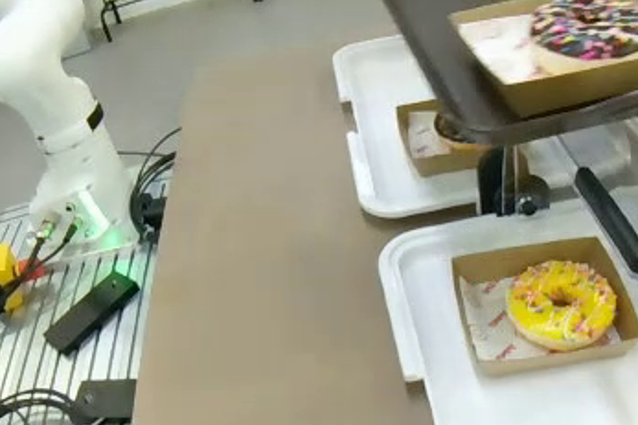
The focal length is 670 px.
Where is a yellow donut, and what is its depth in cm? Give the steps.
Location: (559, 302)
Endpoints: (508, 306), (615, 306)
Size in the image = 615 - 508 = 107 px
True size ≈ 9.3 cm
Depth = focal length * true size / size in the image = 670 * 9.3 / 107 = 58.2 cm
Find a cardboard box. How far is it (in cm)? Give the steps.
Location: (478, 269)
Endpoints: (462, 318), (627, 291)
Size in the image = sqrt((627 - 462)^2 + (318 - 291)^2) = 167 px
True size ≈ 14.9 cm
Depth = focal length * true size / size in the image = 670 * 14.9 / 167 = 59.8 cm
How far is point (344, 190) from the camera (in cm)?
77.8
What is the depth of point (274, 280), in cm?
68.2
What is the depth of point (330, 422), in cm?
54.7
